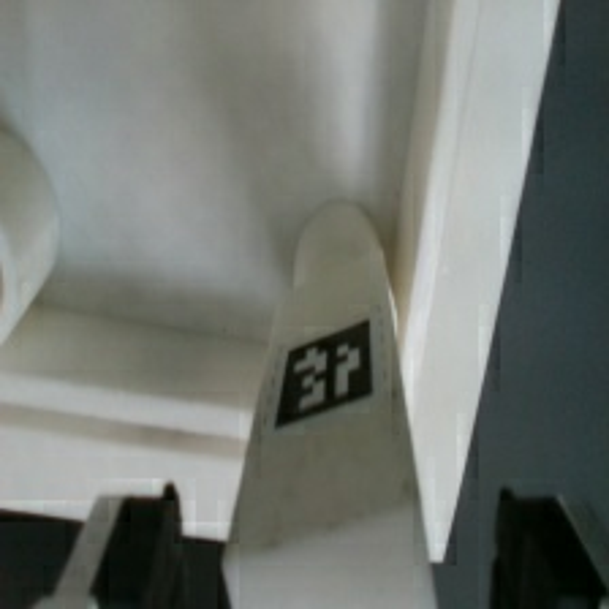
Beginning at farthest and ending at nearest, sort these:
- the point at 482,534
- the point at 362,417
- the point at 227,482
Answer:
the point at 482,534 > the point at 227,482 > the point at 362,417

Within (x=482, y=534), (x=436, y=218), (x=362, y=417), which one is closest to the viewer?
(x=362, y=417)

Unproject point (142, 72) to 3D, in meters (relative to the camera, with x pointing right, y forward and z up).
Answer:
(-0.054, 0.140, 0.042)

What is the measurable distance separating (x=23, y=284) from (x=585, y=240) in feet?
0.642

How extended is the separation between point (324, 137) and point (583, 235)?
9.9 centimetres

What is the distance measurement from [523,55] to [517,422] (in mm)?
98

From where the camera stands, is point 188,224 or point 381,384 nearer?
point 381,384

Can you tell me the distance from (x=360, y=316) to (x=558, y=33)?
0.308 ft

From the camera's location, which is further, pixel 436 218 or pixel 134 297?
pixel 134 297

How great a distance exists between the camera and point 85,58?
13.9 cm

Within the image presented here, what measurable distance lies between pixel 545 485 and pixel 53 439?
0.643 ft

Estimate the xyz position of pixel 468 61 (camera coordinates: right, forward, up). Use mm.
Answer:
(43, 115, 36)

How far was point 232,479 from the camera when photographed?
0.490 feet

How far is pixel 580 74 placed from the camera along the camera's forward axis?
145 mm

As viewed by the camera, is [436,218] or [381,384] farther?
[436,218]

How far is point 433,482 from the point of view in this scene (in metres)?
0.151

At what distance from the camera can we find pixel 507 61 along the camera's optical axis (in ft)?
0.377

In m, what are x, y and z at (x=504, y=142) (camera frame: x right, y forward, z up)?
(0.054, 0.120, 0.025)

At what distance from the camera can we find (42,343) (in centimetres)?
15.4

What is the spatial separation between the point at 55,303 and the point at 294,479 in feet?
0.411

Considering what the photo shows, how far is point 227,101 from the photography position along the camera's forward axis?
143mm

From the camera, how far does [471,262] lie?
0.129m

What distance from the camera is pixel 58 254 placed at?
0.155 m
